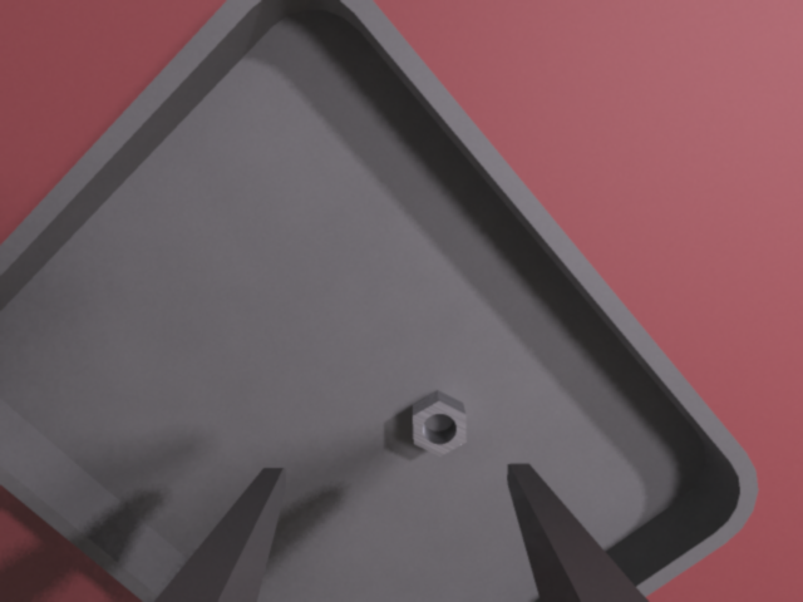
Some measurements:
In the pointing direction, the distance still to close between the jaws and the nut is 4.0 cm.
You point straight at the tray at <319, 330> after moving 2.3 cm left and 2.1 cm up.
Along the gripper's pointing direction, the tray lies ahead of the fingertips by 4.5 cm.
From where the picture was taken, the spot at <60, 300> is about 16.0 cm away.
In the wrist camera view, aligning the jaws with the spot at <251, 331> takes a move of 4.4 cm left and 2.0 cm up.
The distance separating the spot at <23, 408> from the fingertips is 12.8 cm.
